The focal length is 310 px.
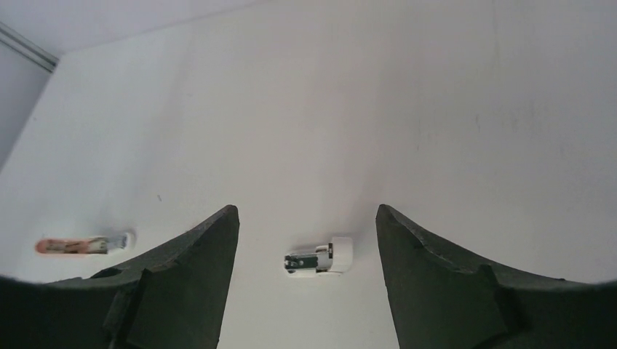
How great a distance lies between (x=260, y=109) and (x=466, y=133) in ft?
0.852

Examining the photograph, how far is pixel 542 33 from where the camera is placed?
328 millimetres

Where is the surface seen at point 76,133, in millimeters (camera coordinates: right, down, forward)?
(-437, -77, 577)

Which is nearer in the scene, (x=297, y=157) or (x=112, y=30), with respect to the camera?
(x=297, y=157)

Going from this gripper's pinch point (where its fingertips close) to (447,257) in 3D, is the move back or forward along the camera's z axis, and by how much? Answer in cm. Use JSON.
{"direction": "back", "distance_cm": 6.5}

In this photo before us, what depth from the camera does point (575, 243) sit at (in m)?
0.250

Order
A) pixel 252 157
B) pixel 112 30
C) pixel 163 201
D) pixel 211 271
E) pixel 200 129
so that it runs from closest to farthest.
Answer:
pixel 211 271 → pixel 252 157 → pixel 163 201 → pixel 200 129 → pixel 112 30

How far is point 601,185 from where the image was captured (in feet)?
0.847

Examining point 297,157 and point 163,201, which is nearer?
point 297,157

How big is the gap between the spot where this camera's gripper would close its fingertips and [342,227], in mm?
183

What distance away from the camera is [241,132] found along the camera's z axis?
42.7 centimetres

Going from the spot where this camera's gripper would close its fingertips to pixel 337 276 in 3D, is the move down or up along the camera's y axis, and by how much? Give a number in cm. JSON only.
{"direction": "down", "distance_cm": 8.3}

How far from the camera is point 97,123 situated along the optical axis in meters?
0.563

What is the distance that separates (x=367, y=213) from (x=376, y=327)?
0.106 m

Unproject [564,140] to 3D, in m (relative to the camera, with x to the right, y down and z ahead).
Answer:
(0.230, -0.031, 0.281)

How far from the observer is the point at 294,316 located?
307mm

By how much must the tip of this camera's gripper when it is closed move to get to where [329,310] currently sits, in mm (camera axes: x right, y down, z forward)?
(20, 113, 148)

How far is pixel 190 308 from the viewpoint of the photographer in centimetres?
8.8

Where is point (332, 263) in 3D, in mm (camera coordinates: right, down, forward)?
(20, 82, 288)

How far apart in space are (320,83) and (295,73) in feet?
0.156

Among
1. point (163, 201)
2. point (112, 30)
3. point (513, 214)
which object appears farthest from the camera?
point (112, 30)

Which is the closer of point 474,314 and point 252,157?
point 474,314

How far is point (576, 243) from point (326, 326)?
0.222 metres

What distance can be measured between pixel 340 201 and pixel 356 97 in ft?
0.436

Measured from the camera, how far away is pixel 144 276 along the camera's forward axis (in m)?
0.069

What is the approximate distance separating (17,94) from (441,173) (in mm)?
894

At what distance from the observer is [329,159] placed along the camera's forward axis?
1.187 ft
